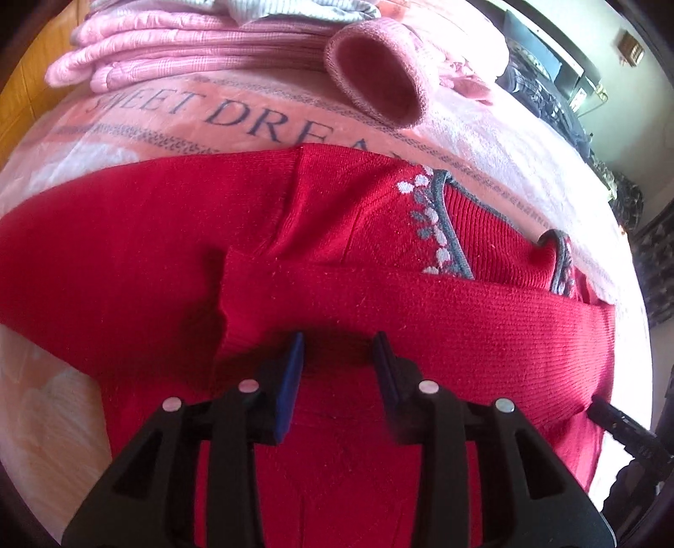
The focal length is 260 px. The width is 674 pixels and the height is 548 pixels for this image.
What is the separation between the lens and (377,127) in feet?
0.689

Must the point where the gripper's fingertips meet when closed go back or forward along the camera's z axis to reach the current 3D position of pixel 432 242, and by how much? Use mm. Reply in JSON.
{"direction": "forward", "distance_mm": 28}

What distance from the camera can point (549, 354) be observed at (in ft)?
0.443

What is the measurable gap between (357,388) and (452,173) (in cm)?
20.0

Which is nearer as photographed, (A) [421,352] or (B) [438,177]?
(A) [421,352]

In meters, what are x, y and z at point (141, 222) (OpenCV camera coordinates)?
(-0.115, -0.032, 0.117)

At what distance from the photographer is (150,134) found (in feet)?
0.477

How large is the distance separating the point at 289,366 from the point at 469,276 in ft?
0.421

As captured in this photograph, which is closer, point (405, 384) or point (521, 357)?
point (405, 384)

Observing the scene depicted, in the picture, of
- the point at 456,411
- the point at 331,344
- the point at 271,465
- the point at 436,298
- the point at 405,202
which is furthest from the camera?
the point at 405,202

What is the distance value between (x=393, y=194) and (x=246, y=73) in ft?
0.746

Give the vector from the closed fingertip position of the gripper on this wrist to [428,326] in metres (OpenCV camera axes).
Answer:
(0.050, -0.008, 0.003)

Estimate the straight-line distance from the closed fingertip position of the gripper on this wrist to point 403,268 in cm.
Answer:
5.8

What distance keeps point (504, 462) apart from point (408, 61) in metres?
0.255

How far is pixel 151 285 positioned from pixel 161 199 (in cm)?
5.7

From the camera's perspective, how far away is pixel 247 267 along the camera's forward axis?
124 mm

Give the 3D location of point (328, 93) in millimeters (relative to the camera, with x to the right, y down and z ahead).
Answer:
(-9, -190, 218)

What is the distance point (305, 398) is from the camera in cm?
10.5

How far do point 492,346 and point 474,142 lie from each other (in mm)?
261

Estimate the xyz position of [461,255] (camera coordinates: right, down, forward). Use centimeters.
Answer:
(8.4, -1.5, 16.1)

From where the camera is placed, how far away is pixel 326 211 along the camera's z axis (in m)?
0.149

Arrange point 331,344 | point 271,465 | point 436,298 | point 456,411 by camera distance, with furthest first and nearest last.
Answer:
point 436,298, point 331,344, point 271,465, point 456,411

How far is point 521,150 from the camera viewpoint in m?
0.326

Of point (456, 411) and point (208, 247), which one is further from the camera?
point (208, 247)

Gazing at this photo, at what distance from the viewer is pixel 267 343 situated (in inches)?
4.45

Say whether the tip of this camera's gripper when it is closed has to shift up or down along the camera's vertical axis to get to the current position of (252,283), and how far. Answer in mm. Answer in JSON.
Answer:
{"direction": "up", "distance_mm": 32}

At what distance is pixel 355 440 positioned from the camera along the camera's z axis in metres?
0.100
